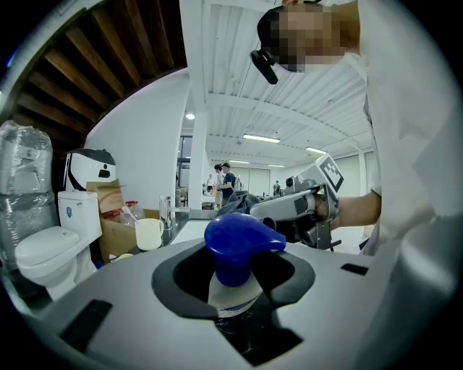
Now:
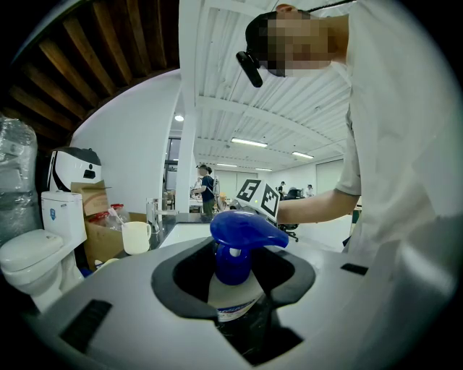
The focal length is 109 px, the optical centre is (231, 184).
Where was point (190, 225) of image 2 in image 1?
[202, 222]
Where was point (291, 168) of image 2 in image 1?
[304, 163]
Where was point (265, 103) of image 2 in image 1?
[276, 98]
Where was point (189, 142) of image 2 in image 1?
[201, 139]
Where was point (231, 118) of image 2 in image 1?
[241, 115]
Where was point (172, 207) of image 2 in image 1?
[185, 203]
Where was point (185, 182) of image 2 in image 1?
[197, 179]
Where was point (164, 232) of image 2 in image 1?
[177, 228]
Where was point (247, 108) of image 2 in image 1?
[257, 103]
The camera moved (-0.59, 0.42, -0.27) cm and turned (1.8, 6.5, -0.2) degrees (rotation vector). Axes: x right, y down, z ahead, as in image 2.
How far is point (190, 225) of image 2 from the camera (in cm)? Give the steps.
Match in image 1: (202, 222)
Lens distortion: small
With the camera's turn undone = (202, 222) rotated by (-1.8, -6.5, 0.2) degrees = (188, 227)
Shift in x = 188 - 190 = -2 px, too small to triangulate
Estimated depth ≈ 66.6 cm
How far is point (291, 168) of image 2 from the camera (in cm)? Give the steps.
Match in image 1: (304, 163)
Lens distortion: too large to triangulate
Estimated depth ≈ 521.1 cm
